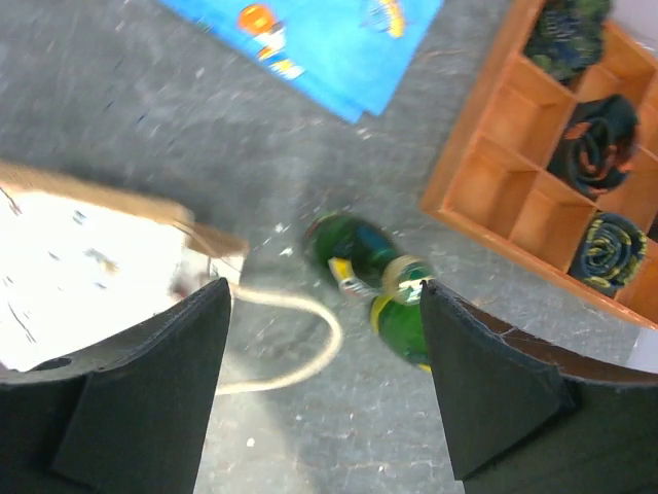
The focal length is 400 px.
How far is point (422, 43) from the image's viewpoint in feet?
1.35

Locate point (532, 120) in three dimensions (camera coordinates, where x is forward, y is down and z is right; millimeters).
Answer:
(454, -145, 232)

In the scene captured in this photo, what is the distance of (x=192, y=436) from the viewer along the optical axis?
0.11 meters

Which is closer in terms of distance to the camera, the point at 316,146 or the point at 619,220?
the point at 316,146

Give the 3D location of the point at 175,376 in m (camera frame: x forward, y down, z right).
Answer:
(0.096, 0.031, -0.037)

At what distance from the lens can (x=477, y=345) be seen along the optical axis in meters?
0.09

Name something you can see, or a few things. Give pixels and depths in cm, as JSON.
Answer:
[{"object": "bag", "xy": [94, 268], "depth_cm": 21.8}]

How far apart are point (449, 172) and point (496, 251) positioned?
4.84 inches

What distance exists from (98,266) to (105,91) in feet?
0.67

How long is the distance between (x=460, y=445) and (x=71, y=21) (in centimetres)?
41.2

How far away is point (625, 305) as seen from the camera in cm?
51.2

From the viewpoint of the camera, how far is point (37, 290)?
22.2cm

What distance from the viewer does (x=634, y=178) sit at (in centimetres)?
48.1

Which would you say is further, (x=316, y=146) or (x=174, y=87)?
(x=316, y=146)

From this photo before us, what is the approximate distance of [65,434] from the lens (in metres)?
0.06

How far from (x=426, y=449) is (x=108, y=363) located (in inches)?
18.97

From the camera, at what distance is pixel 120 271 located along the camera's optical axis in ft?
0.71

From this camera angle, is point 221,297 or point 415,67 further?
point 415,67
